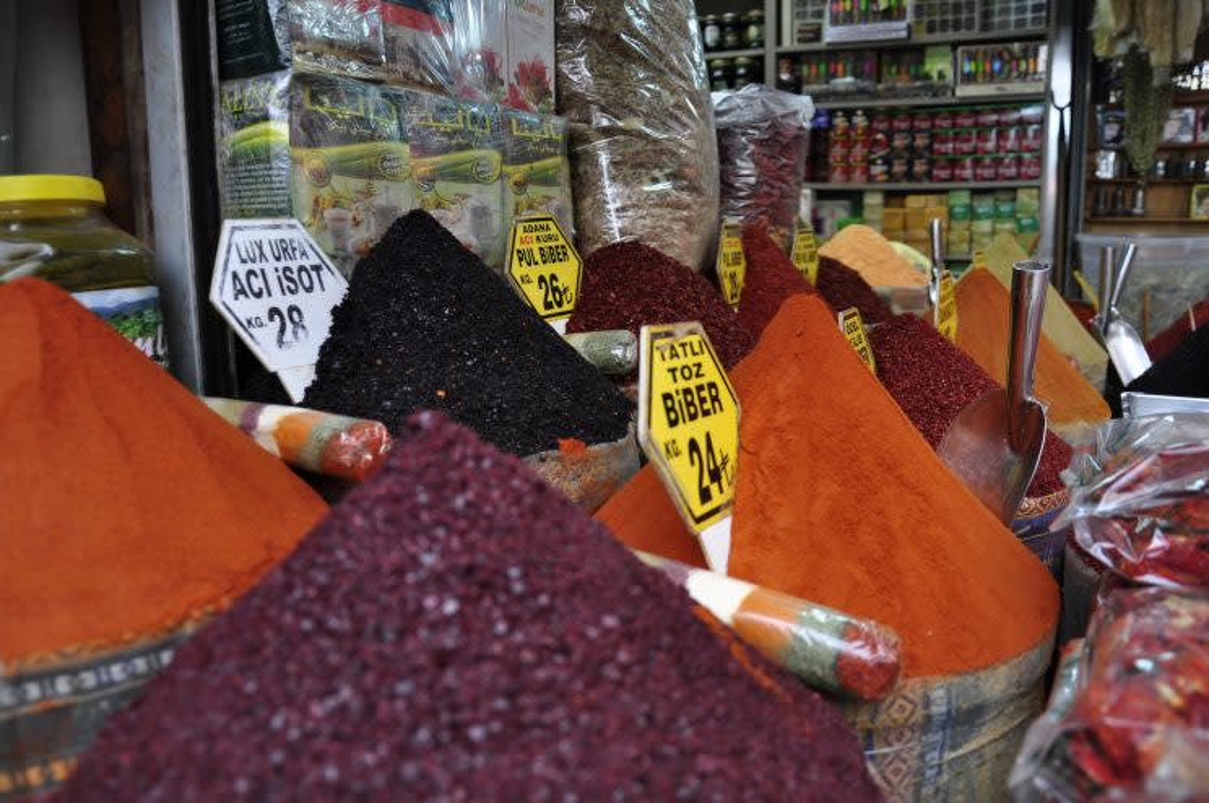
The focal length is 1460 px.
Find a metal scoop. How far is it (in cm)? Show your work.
Location: (1005, 415)
Opposite edges: (985, 503), (1037, 262)
Size in pixels = √((1037 - 985)² + (503 - 262)²) = 247 px
Physical size ≈ 25.8 cm
Depth = focal length × physical size / size in pixels = 1460 × 25.8 / 247 = 152.5 cm
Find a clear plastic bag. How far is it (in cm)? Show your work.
Location: (762, 155)
Opposite edges: (759, 85), (782, 246)
Size in pixels = √((782 - 759)² + (246 - 85)²) = 163 px
Physical size ≈ 27.3 cm
Depth = focal length × physical size / size in pixels = 1460 × 27.3 / 163 = 244.5 cm
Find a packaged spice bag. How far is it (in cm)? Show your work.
Location: (460, 171)
Opposite edges: (439, 96), (493, 267)
Size in pixels = √((493 - 439)² + (267 - 96)²) = 179 px
Physical size ≈ 22.6 cm
Depth = focal length × physical size / size in pixels = 1460 × 22.6 / 179 = 184.3 cm
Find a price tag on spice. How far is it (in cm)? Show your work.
Location: (691, 429)
Opposite edges: (668, 325), (723, 572)
Size in pixels = √((723 - 668)² + (572 - 325)²) = 253 px
Physical size ≈ 22.7 cm
Depth = focal length × physical size / size in pixels = 1460 × 22.7 / 253 = 131.0 cm
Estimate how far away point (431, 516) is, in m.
1.021
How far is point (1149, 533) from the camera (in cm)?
124.4
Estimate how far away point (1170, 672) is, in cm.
105.3
